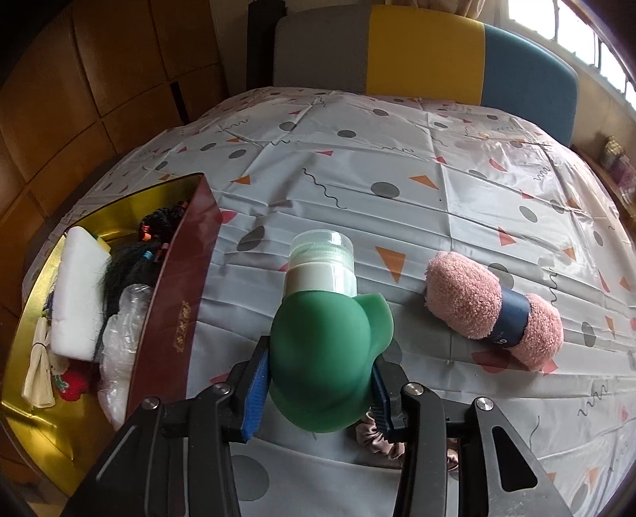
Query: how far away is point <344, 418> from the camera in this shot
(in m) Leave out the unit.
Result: 0.089
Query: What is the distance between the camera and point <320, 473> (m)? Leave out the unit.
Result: 0.105
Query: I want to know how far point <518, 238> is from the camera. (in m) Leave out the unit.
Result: 0.196
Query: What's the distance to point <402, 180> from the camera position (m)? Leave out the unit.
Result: 0.251
